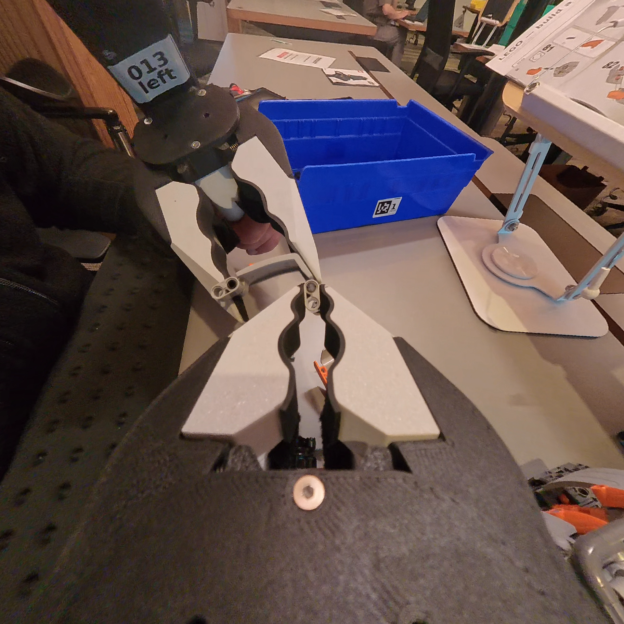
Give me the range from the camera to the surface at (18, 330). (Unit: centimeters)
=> 20.6 cm
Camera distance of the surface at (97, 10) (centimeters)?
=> 11.9 cm
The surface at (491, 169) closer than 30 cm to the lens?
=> no
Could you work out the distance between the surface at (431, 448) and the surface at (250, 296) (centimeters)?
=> 27.0 cm
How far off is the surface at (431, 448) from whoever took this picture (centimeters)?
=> 6.1 cm
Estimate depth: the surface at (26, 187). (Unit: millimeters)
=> 269 mm
